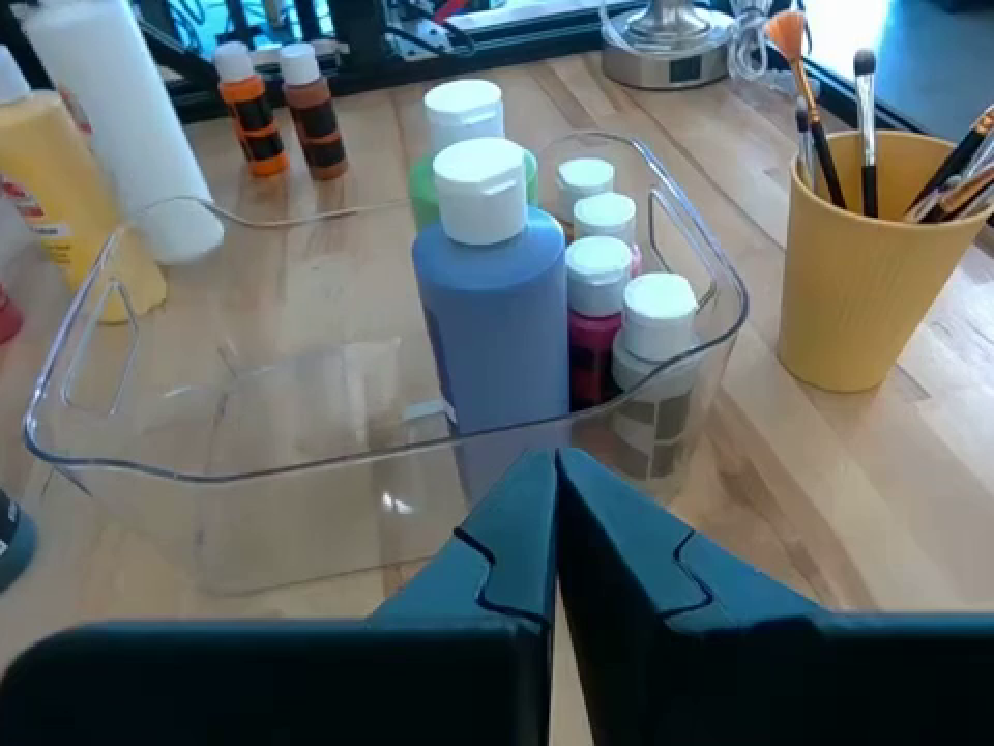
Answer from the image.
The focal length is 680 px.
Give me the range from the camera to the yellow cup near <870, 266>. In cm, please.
27.6 centimetres
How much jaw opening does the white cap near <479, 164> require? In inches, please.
1.0 inches
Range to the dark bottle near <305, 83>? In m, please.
0.512 metres
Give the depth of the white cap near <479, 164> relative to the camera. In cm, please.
19.3 centimetres
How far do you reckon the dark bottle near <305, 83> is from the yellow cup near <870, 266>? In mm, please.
421 millimetres
